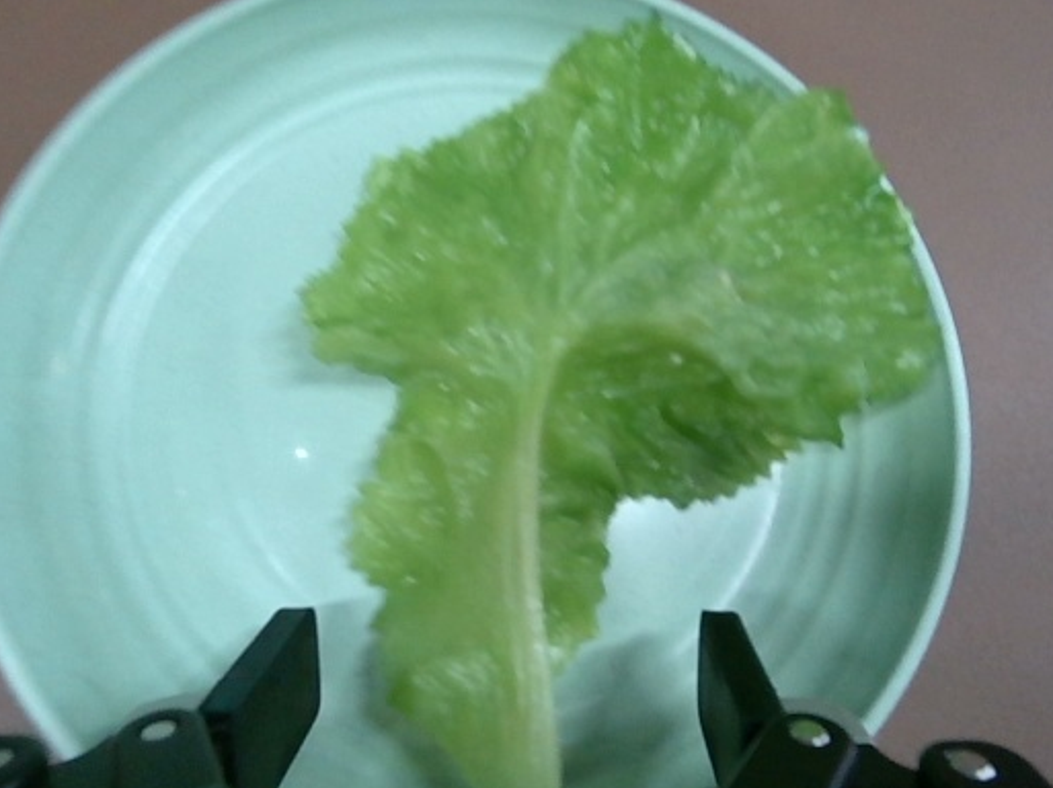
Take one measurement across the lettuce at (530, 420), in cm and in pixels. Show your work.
Physical size ≈ 14.0 cm
Endpoints: (380, 611), (788, 96)
Size in pixels = √((788 - 380)² + (611 - 96)²) = 657 px
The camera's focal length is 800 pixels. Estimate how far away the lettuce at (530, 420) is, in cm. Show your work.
Depth = focal length × physical size / size in pixels = 800 × 14.0 / 657 = 17.0 cm
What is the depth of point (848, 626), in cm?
16.0
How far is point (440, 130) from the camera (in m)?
0.19
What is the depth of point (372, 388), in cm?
16.8
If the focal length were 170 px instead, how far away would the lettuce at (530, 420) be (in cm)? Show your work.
Depth = focal length × physical size / size in pixels = 170 × 14.0 / 657 = 3.6 cm
